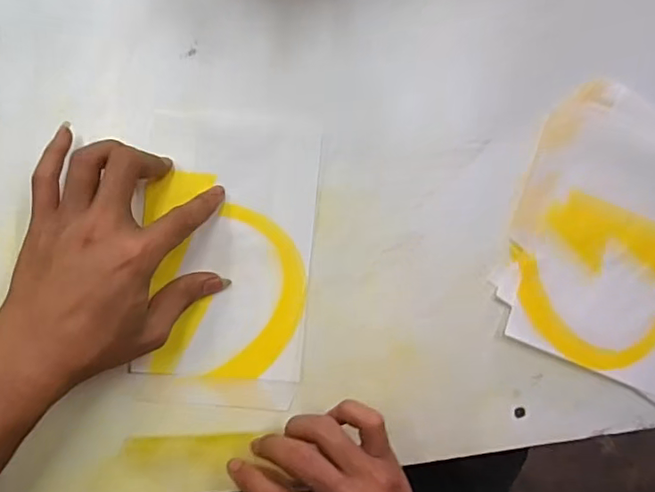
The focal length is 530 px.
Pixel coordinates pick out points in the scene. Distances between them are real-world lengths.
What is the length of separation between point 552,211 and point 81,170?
0.328m

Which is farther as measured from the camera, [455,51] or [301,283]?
[455,51]

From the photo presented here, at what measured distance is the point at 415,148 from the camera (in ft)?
1.338

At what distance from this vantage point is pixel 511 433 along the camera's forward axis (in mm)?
412

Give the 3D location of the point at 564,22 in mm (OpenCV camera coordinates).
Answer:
(169, -164, 441)

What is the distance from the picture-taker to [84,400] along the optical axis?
1.100ft

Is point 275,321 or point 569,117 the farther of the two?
point 569,117

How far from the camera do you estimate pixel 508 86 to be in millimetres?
427

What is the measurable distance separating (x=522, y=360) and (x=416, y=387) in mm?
79

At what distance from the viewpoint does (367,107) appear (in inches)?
15.64

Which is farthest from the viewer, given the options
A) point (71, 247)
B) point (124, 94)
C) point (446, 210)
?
point (446, 210)

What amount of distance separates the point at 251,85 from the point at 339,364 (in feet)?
0.670

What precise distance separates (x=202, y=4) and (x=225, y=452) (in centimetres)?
31.0

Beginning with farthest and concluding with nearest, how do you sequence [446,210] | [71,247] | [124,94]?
[446,210], [124,94], [71,247]

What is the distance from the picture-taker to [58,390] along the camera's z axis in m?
0.268

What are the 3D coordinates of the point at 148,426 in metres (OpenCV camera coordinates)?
(-0.123, 0.123, 0.341)

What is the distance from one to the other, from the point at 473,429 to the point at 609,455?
3.498ft

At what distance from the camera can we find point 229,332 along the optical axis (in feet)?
1.178

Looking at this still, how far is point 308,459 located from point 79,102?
0.912 feet

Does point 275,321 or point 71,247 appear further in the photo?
point 275,321

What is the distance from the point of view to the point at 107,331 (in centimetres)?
27.6

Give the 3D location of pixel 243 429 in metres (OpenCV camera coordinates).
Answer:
(-0.059, 0.126, 0.354)

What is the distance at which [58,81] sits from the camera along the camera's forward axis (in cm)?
34.7
